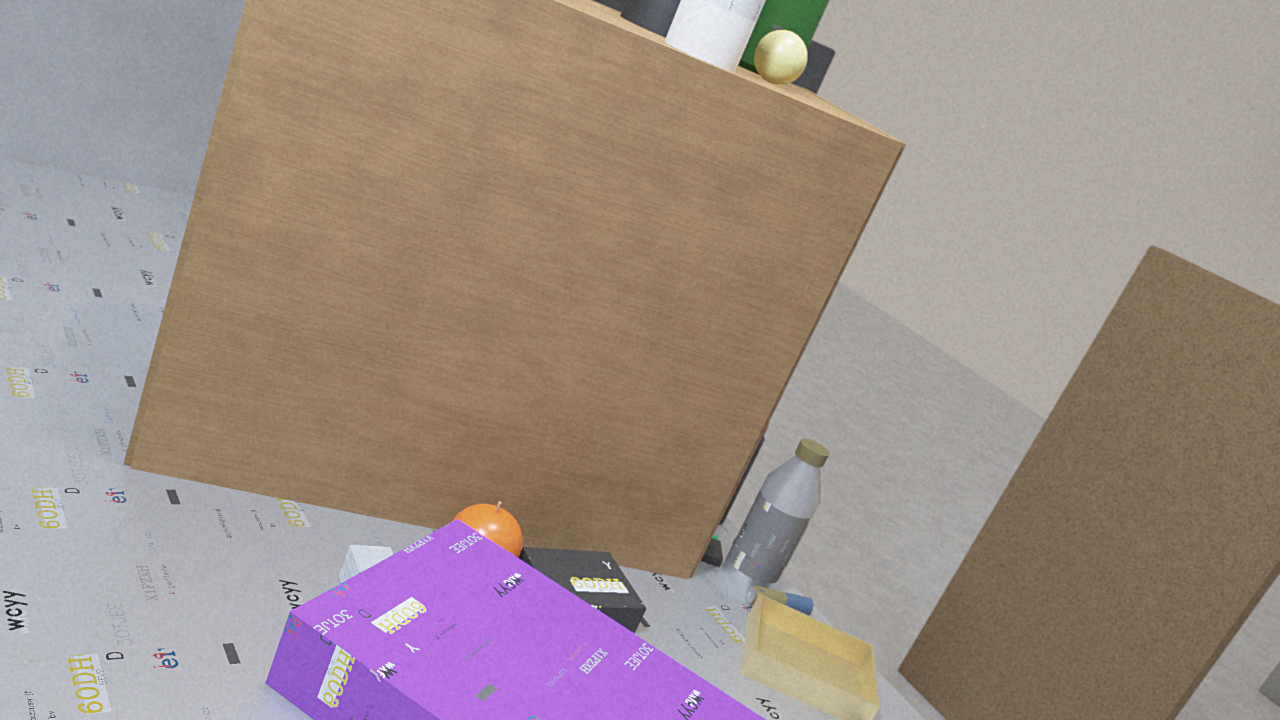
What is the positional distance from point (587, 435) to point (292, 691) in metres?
0.328

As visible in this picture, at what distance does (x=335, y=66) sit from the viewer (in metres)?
0.723

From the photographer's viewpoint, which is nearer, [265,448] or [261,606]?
[261,606]

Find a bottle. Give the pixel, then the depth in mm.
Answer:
(777, 519), 993 mm

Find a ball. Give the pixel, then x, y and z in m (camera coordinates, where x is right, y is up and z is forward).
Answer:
[780, 57], at (0.115, 0.247, 0.859)

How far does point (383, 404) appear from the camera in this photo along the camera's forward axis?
0.841 meters

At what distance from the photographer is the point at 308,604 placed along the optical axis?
0.661 metres

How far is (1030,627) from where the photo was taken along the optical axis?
2.277 metres

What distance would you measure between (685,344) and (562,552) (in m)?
0.205

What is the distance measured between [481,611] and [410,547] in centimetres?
7.6

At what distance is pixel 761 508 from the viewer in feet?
3.291

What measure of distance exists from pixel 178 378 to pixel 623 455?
36.2cm

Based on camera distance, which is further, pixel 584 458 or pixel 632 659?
pixel 584 458

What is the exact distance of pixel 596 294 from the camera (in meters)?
0.845

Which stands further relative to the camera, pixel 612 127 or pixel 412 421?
pixel 412 421

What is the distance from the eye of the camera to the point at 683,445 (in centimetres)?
92.8

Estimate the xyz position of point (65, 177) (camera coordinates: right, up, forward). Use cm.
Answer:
(-69.4, 22.1, 127.4)

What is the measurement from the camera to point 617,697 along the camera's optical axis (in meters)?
0.698

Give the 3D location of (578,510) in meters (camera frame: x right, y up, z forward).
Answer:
(-0.054, -0.133, 0.931)
